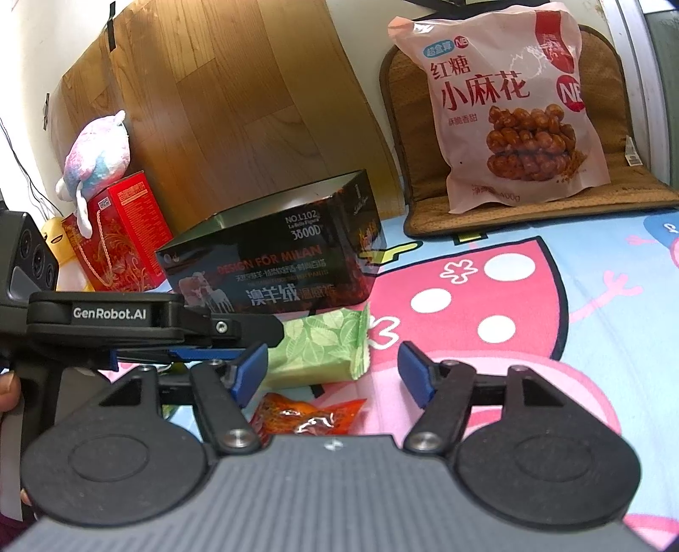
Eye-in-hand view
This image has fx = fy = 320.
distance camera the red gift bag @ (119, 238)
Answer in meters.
0.444m
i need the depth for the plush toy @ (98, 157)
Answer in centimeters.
38.4cm
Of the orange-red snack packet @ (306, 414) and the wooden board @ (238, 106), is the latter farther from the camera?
Yes
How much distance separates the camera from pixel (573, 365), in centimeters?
11.6cm
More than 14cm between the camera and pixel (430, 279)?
Yes
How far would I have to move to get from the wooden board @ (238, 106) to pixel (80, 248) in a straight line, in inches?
15.9in
